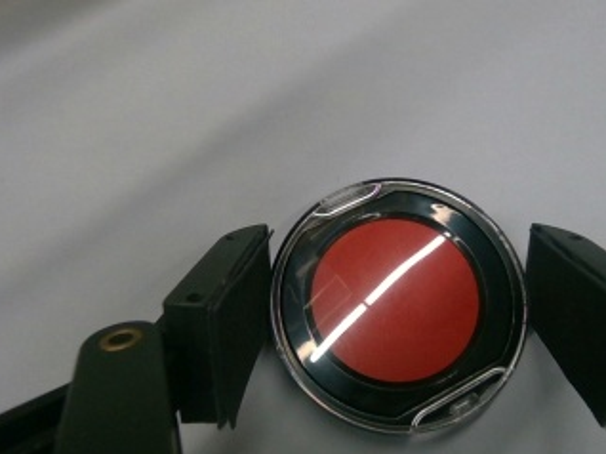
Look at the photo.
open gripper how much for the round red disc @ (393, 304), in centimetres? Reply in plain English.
The real width of the round red disc @ (393, 304) is roughly 3.4 centimeters.
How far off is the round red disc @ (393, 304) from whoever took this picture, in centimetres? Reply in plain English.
Judging by eye, the round red disc @ (393, 304) is 8.4 centimeters from the camera.
